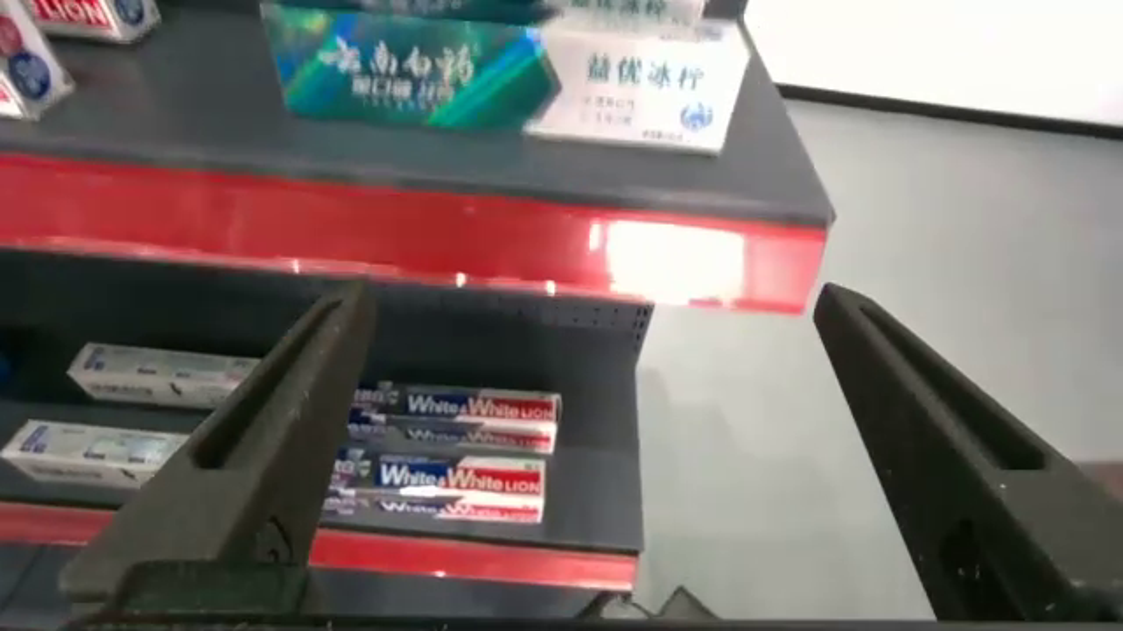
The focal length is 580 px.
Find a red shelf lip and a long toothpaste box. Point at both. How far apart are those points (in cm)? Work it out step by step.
Red shelf lip: pixel (267, 221), depth ≈ 25.7 cm
Long toothpaste box: pixel (574, 76), depth ≈ 26.2 cm
Offset across the image ≈ 15.4 cm
Depth offset = 26.2 − 25.7 = 0.5 cm
Straight-line distance = √(offset across the image² + depth offset²) = √(15.4² + 0.5²) = 15.4 cm
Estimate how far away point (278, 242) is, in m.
0.261
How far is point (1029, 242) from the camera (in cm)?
203.9
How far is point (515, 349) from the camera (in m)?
0.724
